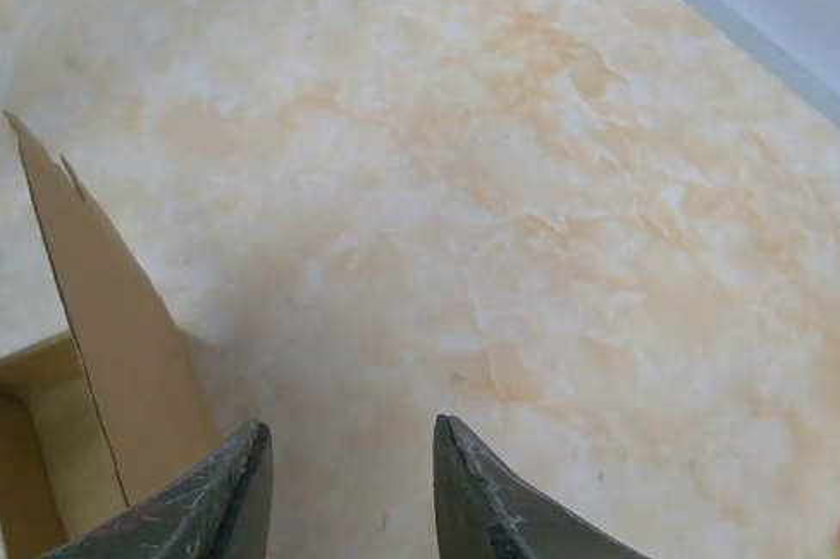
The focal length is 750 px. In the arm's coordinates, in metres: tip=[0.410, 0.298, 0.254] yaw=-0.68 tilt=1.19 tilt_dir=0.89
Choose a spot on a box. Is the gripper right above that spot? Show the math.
Box: pixel (85, 470)
Spot straight below the gripper: (365, 521)
Error right in the picture ≈ -0.146 m
Error up in the picture ≈ 0.026 m
Picture right, in the arm's axes = (cos(yaw), sin(yaw)) = (cos(-0.68), sin(-0.68)) = (0.778, -0.629)
Picture up, in the arm's axes = (-sin(yaw), cos(yaw)) = (0.629, 0.778)
Move = error right · picture right + error up · picture up = -0.146 · (0.778, -0.629) + 0.026 · (0.629, 0.778) = (-0.097, 0.112) m
Target = tip + move = (0.410, 0.298) + (-0.097, 0.112) = (0.313, 0.410) m
Length of the move = √((-0.097)² + 0.112²) = 0.148 m
Lined up (within 0.02 m)? 0.148 ≥ 0.02, so no
